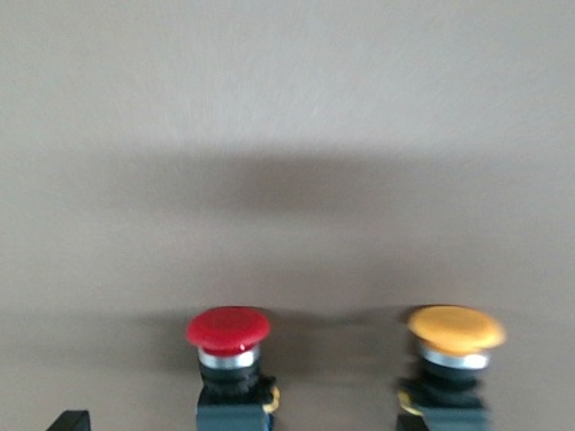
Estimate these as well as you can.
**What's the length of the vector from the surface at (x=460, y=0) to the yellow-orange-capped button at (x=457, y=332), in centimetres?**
15.1 centimetres.

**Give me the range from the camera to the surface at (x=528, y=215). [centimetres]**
25.2 centimetres.

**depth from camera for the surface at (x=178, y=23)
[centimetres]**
24.4 centimetres.

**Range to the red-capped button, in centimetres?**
24.2 centimetres.

